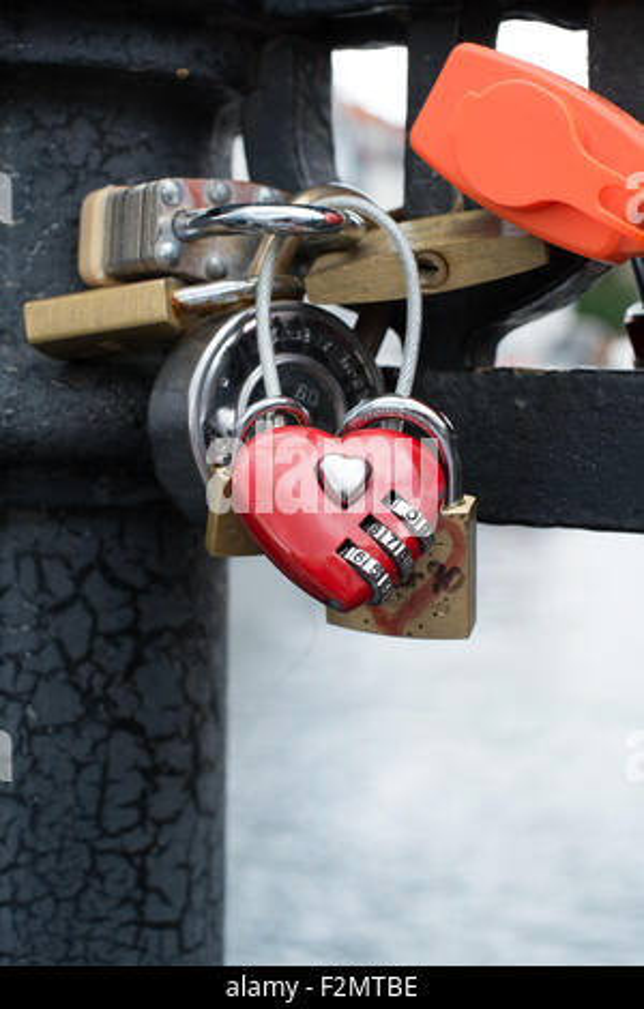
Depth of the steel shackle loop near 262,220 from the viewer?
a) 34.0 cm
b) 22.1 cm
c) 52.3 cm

c) 52.3 cm

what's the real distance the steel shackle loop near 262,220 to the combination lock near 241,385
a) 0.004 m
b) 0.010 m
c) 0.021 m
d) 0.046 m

d) 0.046 m

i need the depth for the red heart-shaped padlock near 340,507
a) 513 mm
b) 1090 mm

a) 513 mm

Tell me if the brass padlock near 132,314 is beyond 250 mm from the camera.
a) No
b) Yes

b) Yes

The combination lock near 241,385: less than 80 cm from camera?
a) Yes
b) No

a) Yes

